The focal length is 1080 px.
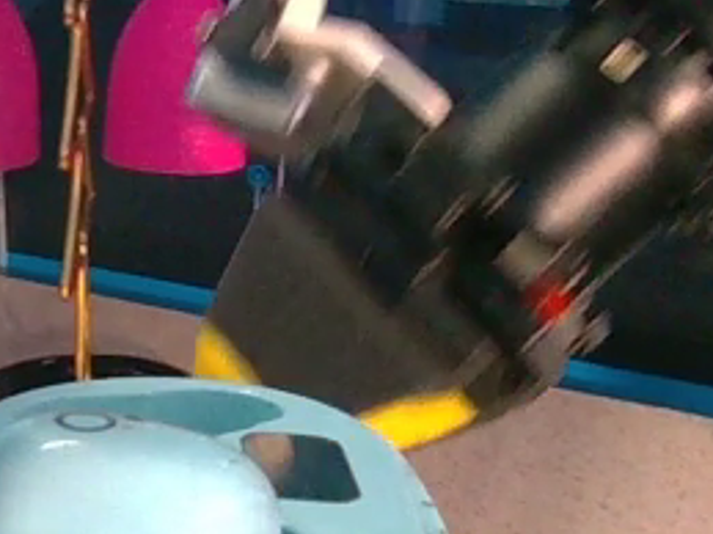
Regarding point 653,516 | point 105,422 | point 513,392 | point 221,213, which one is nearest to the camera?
point 105,422

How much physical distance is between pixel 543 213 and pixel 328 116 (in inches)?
2.87

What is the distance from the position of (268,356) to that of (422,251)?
0.042 m

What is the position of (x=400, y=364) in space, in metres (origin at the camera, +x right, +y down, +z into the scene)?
(0.009, 0.021, 0.237)

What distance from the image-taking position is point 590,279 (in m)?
0.259

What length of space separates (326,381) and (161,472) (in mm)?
175

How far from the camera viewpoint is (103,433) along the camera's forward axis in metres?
0.069

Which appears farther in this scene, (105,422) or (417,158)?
(417,158)

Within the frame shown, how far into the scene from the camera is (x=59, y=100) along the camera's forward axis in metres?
0.796

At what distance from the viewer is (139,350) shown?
70.3 cm

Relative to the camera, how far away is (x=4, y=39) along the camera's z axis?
55.9 cm

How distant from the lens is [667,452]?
0.631m

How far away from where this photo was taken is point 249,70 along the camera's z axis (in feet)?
0.965

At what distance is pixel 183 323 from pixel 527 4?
31.3 cm

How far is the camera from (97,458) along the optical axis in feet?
0.219

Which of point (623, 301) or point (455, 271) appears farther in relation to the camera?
point (623, 301)

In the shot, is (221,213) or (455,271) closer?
(455,271)

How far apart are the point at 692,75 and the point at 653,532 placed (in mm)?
352

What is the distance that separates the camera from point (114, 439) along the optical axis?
0.068 metres

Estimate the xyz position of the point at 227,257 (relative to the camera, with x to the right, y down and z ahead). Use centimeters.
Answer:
(-10.1, -0.7, 83.2)

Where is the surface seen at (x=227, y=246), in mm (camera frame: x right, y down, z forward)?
(-101, -16, 829)

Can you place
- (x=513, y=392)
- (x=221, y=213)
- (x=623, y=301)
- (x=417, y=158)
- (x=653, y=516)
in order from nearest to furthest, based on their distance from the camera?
(x=417, y=158) < (x=513, y=392) < (x=653, y=516) < (x=623, y=301) < (x=221, y=213)

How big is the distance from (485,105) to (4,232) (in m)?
0.699
